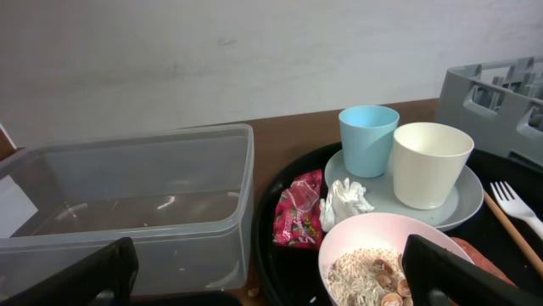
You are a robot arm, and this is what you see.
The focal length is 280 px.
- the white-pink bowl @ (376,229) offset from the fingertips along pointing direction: 133 millimeters.
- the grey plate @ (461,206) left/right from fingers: 225 millimeters right.
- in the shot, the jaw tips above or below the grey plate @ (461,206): Below.
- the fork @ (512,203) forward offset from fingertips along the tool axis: 184 millimeters.
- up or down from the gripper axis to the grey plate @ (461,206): Down.
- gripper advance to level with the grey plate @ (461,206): 193 millimeters.
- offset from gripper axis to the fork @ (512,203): 275 millimeters right, 116 millimeters down.
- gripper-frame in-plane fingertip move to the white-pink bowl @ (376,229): 100 millimeters right, 109 millimeters down.
